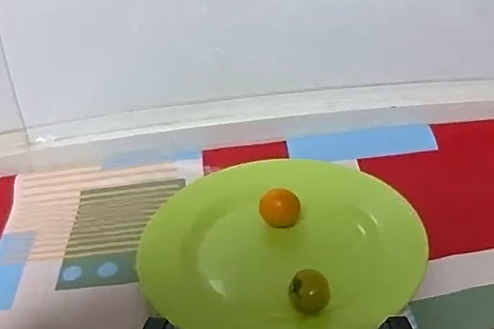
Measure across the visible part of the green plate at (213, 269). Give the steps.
Actual span ≈ 21.3 cm
Opposite edges: (137, 257), (426, 257)
Apparent span = 426 − 137 = 289 px
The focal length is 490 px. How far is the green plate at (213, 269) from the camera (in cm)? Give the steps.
Depth = focal length × actual span / apparent span = 490 × 21.3 / 289 = 36.1 cm
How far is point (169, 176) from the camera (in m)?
0.467
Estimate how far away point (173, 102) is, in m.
0.476
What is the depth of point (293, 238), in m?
0.389
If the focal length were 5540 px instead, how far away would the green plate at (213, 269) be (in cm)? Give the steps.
Depth = focal length × actual span / apparent span = 5540 × 21.3 / 289 = 408.3 cm
